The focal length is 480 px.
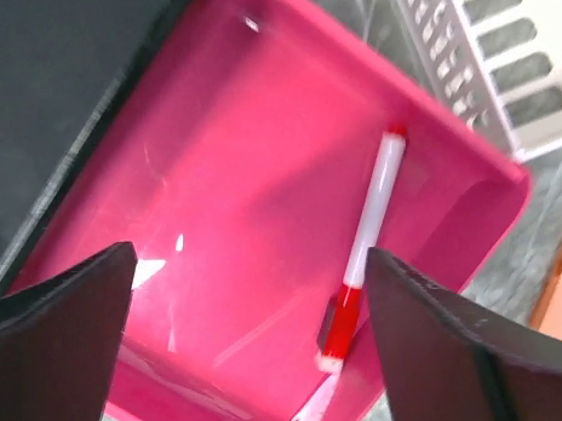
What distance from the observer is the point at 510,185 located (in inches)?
7.28

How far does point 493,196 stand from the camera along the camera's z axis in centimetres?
18.9

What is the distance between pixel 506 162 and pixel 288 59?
0.093 meters

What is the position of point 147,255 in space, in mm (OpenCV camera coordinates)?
(-57, 19, 199)

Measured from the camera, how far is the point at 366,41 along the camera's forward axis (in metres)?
0.312

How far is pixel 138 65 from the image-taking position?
0.143 metres

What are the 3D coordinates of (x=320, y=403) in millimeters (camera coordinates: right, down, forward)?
(17, 86, 212)

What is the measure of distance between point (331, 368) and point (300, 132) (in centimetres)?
10.4

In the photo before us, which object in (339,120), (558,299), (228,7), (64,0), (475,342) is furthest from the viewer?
(558,299)

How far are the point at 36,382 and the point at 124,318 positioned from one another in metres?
0.052

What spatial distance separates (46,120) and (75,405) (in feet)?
0.290

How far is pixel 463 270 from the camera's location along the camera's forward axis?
181mm

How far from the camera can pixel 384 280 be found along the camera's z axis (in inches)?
4.97

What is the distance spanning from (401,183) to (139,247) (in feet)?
0.377

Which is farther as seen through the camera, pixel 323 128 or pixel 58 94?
pixel 323 128

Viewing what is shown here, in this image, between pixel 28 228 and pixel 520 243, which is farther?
pixel 520 243

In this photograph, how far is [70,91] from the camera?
146 mm

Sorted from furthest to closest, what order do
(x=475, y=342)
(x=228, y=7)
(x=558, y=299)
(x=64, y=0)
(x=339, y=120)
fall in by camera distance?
(x=558, y=299) → (x=339, y=120) → (x=228, y=7) → (x=64, y=0) → (x=475, y=342)

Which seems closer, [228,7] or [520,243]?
[228,7]

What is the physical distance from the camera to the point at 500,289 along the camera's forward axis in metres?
0.311

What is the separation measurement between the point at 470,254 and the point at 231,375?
11.6cm

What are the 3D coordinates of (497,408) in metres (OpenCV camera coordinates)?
(0.029, 0.026, 0.064)

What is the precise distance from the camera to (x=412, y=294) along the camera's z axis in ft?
0.336
